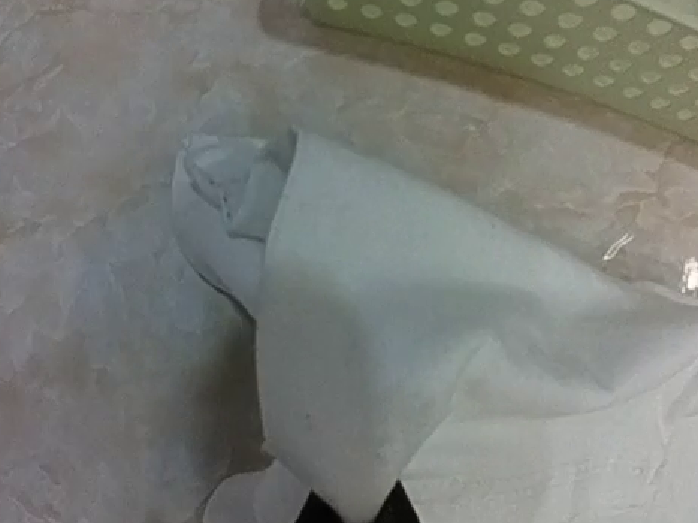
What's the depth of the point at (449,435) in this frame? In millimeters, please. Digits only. 185
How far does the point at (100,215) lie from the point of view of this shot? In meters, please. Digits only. 0.201
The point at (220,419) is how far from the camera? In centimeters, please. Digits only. 18.9
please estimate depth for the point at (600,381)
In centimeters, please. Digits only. 18.4
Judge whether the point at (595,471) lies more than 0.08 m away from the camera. Yes
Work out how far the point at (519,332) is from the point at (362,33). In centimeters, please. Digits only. 14.6
